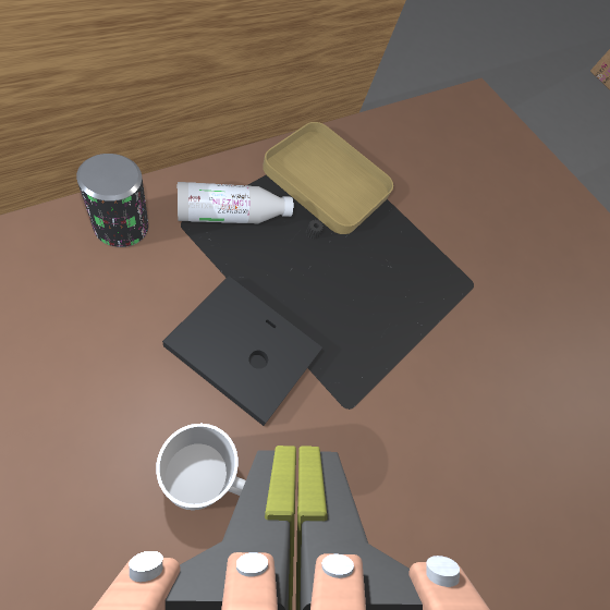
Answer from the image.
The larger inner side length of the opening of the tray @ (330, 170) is 7.5 inches.
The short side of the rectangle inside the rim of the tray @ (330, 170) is 6.0 inches.
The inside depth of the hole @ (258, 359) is 0.7 inches.
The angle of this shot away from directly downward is 29 deg.
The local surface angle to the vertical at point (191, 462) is 90 deg.
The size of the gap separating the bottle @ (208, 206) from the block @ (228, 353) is 3.6 inches.
